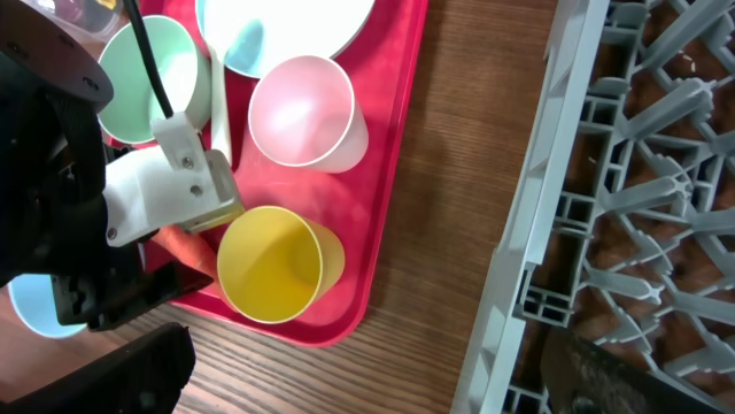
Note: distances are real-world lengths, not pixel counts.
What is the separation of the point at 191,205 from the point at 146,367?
0.500ft

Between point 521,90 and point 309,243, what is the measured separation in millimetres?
212

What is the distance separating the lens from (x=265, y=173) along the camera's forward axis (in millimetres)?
345

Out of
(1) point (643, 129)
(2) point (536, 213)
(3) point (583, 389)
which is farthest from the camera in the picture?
(1) point (643, 129)

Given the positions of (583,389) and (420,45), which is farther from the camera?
(420,45)

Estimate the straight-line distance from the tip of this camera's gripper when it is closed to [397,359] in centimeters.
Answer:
22.4

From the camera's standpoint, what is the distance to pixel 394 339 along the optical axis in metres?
0.301

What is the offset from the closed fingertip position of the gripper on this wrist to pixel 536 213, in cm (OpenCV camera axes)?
(8.8, -3.1, 9.3)

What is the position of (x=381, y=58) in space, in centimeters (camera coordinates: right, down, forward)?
(1.6, -12.9, 32.5)

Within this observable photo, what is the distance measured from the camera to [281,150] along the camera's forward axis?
0.901 feet

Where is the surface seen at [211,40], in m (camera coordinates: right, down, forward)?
(-0.139, -0.151, 0.338)

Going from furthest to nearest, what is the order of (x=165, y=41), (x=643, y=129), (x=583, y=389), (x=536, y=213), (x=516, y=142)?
(x=165, y=41) → (x=516, y=142) → (x=643, y=129) → (x=536, y=213) → (x=583, y=389)

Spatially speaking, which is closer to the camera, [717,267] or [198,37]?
[717,267]

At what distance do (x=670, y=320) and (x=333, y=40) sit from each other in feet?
1.107

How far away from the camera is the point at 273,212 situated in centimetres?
25.2

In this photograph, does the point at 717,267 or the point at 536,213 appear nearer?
the point at 536,213

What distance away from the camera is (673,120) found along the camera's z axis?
210 millimetres

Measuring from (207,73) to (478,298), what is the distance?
0.991ft

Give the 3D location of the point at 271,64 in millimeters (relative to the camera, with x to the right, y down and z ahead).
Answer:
(-87, -133, 350)

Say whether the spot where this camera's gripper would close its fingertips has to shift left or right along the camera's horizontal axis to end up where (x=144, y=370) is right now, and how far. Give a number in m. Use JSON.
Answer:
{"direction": "left", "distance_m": 0.045}

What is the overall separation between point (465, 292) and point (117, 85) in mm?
378

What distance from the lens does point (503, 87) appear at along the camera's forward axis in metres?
0.299

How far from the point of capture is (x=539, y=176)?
20.2 centimetres

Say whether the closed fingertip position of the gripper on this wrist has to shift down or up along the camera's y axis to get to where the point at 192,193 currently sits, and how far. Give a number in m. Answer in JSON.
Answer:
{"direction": "up", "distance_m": 0.042}

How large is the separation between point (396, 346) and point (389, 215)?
10.6 centimetres

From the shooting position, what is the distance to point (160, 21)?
0.340m

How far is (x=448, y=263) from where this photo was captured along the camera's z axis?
29.6 centimetres
